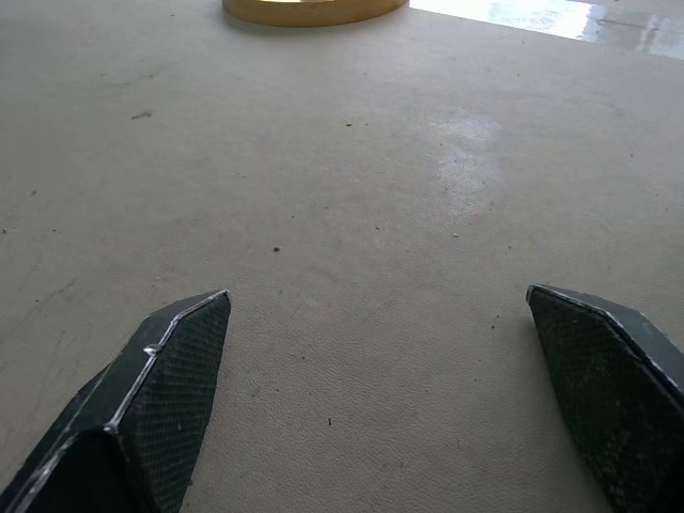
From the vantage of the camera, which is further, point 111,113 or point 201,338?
point 111,113

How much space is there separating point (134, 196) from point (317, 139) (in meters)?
0.067

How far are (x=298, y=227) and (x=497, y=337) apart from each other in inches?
2.48

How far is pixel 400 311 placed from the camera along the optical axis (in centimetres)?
10.8

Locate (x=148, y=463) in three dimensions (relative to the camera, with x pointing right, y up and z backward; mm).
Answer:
(-27, -30, -62)

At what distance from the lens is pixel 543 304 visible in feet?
0.298

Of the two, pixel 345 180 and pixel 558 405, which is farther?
pixel 345 180

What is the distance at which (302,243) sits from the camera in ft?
0.409

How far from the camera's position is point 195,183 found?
0.475ft

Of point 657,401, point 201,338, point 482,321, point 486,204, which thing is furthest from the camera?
point 486,204

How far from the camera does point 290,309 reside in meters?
0.109

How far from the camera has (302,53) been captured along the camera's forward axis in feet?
0.720

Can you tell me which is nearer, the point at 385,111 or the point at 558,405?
the point at 558,405

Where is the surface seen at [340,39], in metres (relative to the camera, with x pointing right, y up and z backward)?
(0.002, 0.117, -0.232)

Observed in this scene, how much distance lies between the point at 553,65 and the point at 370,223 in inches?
5.57

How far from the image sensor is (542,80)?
19.0 centimetres

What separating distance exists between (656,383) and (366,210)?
87mm

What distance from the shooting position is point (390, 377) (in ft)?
0.314

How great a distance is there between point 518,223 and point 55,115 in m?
0.185

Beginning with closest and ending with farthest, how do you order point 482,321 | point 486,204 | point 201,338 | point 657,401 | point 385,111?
point 657,401 < point 201,338 < point 482,321 < point 486,204 < point 385,111

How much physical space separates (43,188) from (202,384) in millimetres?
106

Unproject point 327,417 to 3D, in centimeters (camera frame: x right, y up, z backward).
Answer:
(-0.2, -3.4, -9.0)

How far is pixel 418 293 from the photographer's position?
11.1cm
